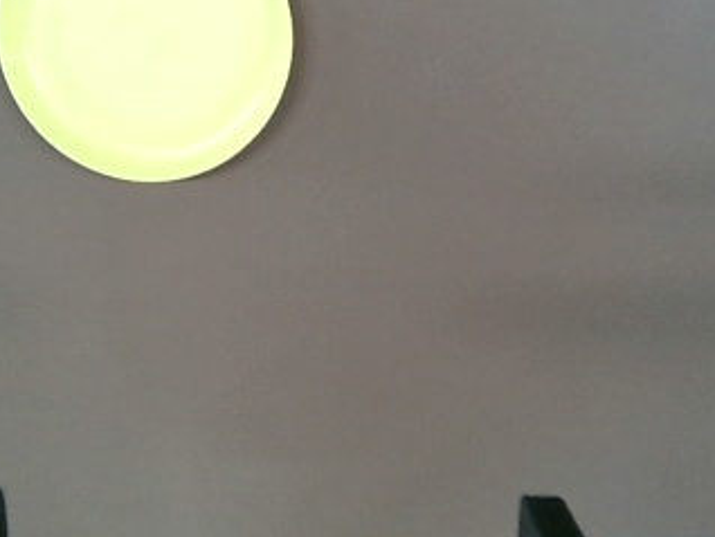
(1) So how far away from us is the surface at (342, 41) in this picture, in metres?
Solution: 0.551 metres
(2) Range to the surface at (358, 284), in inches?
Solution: 23.9 inches
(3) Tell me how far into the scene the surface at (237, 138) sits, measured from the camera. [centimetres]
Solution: 56.0 centimetres
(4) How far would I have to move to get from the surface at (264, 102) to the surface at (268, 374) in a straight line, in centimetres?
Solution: 19.7 centimetres
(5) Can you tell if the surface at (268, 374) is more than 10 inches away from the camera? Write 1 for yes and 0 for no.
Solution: 1
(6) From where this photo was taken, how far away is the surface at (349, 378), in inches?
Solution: 24.8 inches
